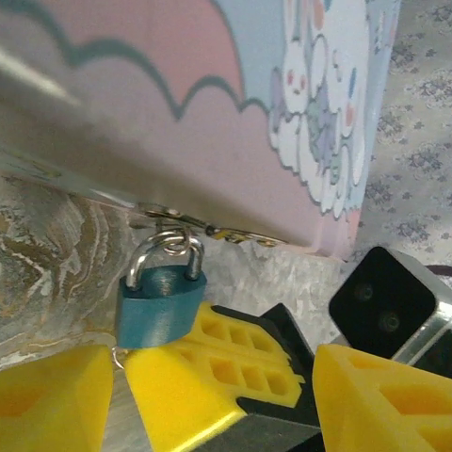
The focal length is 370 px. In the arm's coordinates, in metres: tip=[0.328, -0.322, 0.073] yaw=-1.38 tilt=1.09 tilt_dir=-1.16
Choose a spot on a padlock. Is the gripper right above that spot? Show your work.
Padlock: at (160, 303)
Going straight down, the gripper lands at: (58, 314)
Error right in the image ≈ 0.008 m
Error up in the image ≈ 0.009 m
Image right, in the arm's axes = (cos(yaw), sin(yaw)) = (cos(-1.38), sin(-1.38)) = (0.190, -0.982)
Image up, in the arm's axes = (-sin(yaw), cos(yaw)) = (0.982, 0.190)
Move = error right × image right + error up × image up = 0.008 × (0.190, -0.982) + 0.009 × (0.982, 0.190) = (0.010, -0.006) m
New position = tip + move = (0.328, -0.322) + (0.010, -0.006) = (0.338, -0.328) m
Length of the move = √(0.010² + (-0.006)²) = 0.012 m
Lined up (within 0.02 m)? 0.012 < 0.02, so yes
